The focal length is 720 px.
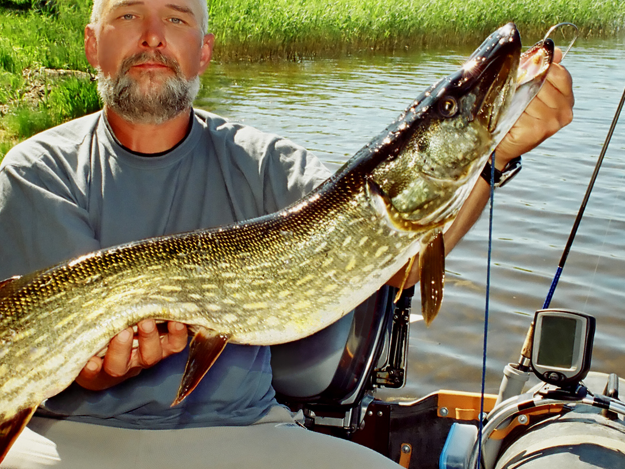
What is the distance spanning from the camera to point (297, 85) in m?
16.5

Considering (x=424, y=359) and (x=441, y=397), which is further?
(x=424, y=359)

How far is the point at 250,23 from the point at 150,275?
59.4ft

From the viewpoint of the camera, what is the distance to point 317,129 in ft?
39.0

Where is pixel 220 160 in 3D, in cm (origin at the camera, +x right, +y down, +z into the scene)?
(-34, -28, 265)

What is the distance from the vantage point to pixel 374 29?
20990 millimetres

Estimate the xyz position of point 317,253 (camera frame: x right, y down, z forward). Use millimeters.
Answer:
(12, 51, 1944)

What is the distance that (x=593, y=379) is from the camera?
2934 mm

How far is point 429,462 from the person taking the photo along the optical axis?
307cm

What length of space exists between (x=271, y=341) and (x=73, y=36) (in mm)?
15562

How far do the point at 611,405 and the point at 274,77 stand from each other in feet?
52.2

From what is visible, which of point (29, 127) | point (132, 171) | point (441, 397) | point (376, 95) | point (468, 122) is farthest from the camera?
point (376, 95)

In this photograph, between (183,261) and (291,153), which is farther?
(291,153)

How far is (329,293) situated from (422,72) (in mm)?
17071

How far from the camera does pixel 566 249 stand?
127 inches

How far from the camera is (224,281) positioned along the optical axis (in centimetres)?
195

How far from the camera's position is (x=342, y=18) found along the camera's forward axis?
67.7 ft

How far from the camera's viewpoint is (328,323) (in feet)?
6.65

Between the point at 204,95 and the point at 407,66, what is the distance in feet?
21.4

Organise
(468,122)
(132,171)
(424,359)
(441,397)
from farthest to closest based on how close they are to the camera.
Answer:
(424,359)
(441,397)
(132,171)
(468,122)

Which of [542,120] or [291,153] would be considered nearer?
[542,120]

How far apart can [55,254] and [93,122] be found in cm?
62

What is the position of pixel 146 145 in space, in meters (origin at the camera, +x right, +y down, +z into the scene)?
(-0.63, -0.34, 2.68)
